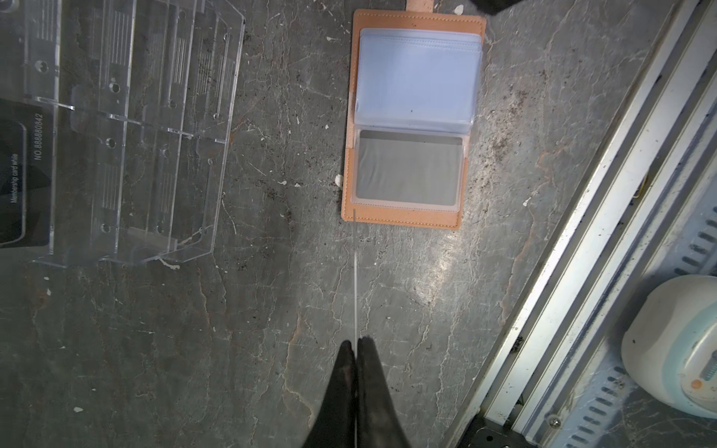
Prompt: How far is the spot at (253, 116) from where the picture was taken?
Response: The camera is 22.1cm from the spot at (253, 116).

Prompt: Which of the spot at (584, 342) and the spot at (420, 66) is at the greater distance from the camera?
Response: The spot at (584, 342) is deeper.

Prompt: Estimate the distance from the camera to the spot at (348, 303).
Response: Roughly 24.2cm from the viewpoint.

Prompt: Where along the depth axis is the spot at (622, 41), counting from the camera?
Response: 19.8cm, roughly.

